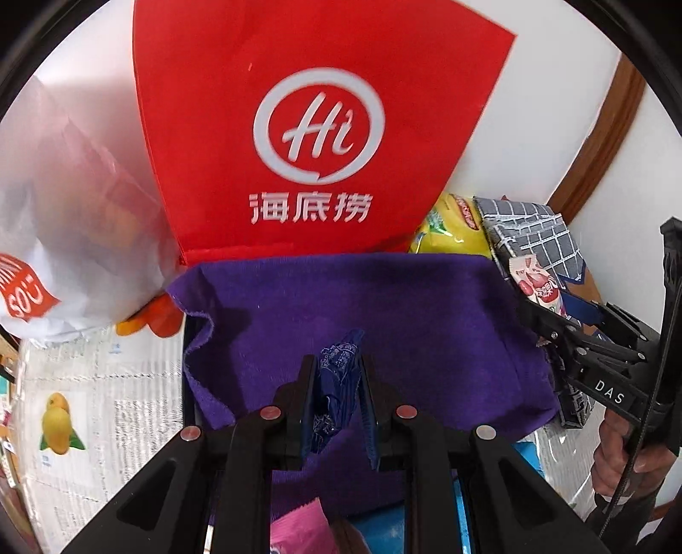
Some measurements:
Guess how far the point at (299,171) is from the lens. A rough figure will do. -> 16 centimetres.
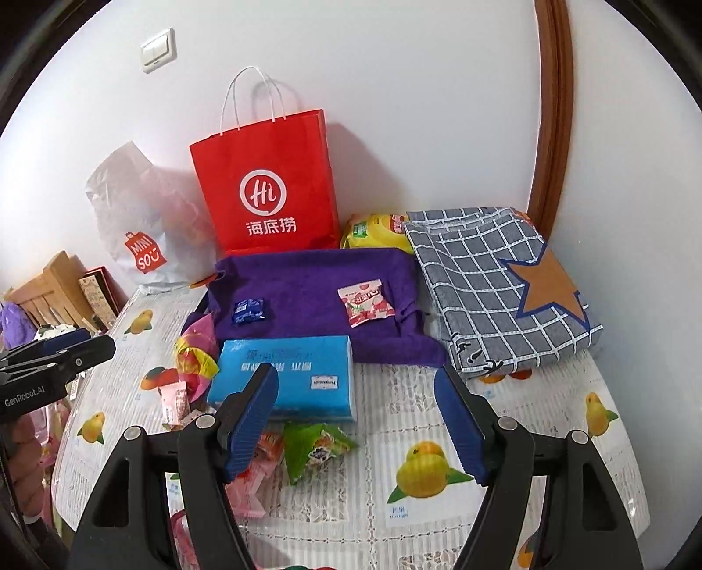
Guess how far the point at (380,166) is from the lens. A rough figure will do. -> 48 centimetres.
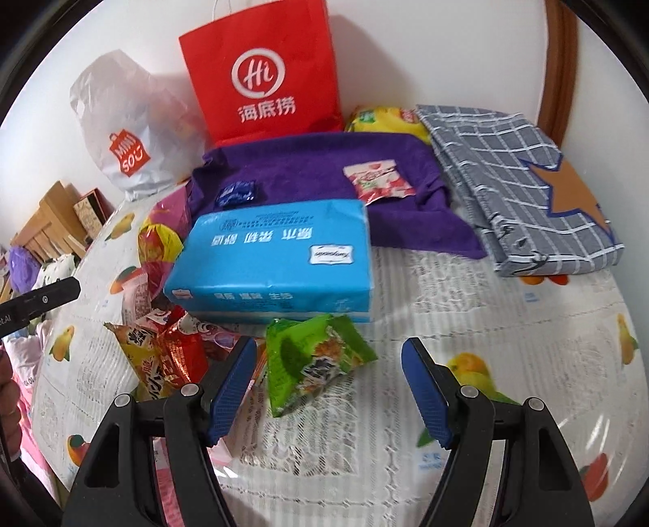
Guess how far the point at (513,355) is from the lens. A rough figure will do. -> 15 centimetres.
